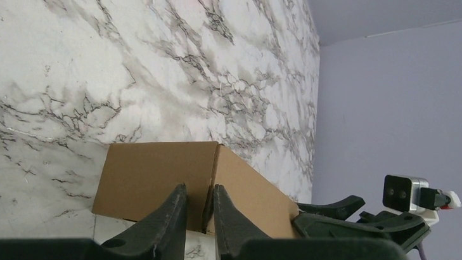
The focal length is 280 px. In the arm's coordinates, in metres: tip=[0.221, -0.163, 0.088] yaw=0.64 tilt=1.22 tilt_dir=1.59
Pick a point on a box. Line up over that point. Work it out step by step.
Box: at (147, 167)
Where the gripper would land: (147, 185)
Error right in the picture ≈ 0.003 m
Error up in the picture ≈ 0.011 m
Picture right, in the arm's axes = (cos(yaw), sin(yaw)) = (cos(0.64), sin(0.64)) = (0.802, 0.597)
Picture up, in the arm's axes = (-sin(yaw), cos(yaw)) = (-0.597, 0.802)
Move = error right × picture right + error up × picture up = 0.003 × (0.802, 0.597) + 0.011 × (-0.597, 0.802) = (-0.004, 0.011) m
New position = tip + move = (0.221, -0.163) + (-0.004, 0.011) = (0.217, -0.152) m
Distance to move = √((-0.004)² + 0.011²) = 0.012 m
Lined up to begin with (within 0.02 m)? 0.012 < 0.02, so yes
